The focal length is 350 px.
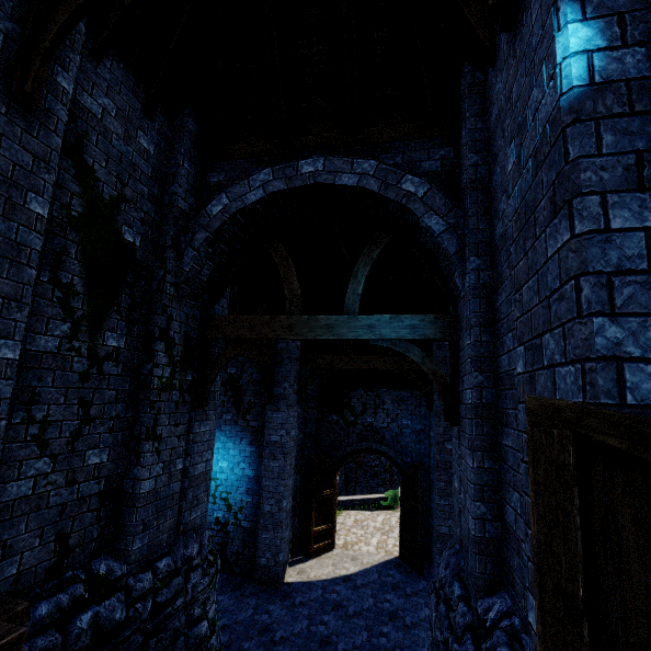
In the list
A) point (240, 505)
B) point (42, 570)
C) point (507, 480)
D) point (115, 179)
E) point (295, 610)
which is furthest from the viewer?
point (240, 505)

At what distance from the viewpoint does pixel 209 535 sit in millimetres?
6501

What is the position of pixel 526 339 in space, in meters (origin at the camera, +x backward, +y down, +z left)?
(-2.18, 0.09, -1.26)

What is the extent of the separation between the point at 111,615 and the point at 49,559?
102 centimetres

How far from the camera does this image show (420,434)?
43.2 feet

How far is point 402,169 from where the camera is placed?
552 centimetres

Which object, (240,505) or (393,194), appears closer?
(393,194)

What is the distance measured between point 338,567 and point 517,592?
10.2 meters

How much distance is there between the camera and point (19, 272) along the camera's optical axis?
347cm

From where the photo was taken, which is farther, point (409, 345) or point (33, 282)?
point (409, 345)

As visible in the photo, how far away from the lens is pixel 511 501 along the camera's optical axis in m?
3.46

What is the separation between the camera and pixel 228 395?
12.1 meters

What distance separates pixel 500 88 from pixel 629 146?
3.28 metres

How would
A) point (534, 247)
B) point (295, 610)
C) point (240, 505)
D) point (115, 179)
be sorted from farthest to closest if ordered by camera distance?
point (240, 505), point (295, 610), point (115, 179), point (534, 247)

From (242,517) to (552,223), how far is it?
39.6ft

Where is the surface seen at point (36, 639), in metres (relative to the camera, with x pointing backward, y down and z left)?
(-3.50, 3.18, 2.91)

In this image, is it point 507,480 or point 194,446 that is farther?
point 194,446

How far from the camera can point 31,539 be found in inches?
150

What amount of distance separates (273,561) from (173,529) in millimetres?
6067

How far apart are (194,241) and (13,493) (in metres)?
3.95

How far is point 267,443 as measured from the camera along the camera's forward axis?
11.1 meters

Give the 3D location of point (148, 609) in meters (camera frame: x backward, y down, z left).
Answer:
(-4.71, 3.88, 2.41)

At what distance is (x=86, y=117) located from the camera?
179 inches
